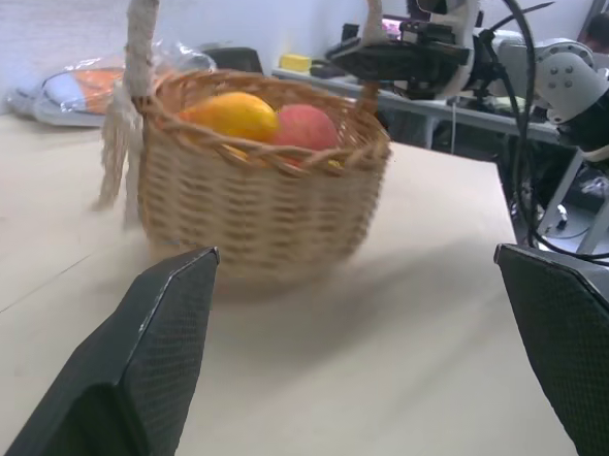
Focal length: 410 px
[request] quick q: the spot at <357, 242> under 20 in from the cam?
[reply] Yes.
[request] quick q: the spot at <118, 315> under 1 in from the cam?
[reply] No.
[request] quick q: the spot at <343, 116> under 8 in from the cam?
[reply] No.
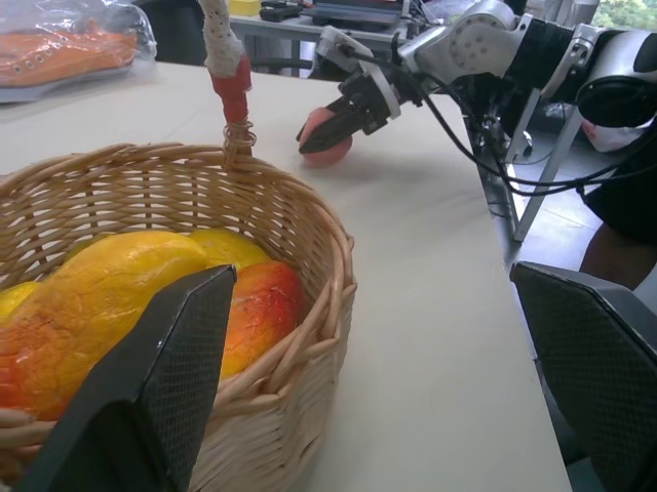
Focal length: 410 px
[request] quick q: the spot at <490, 374> under 6 in from the cam?
[reply] No.
[request] quick q: the spot at <638, 364> under 1 in from the cam?
[reply] No.
[request] quick q: the spot at <259, 294> under 4 in from the cam?
[reply] No.
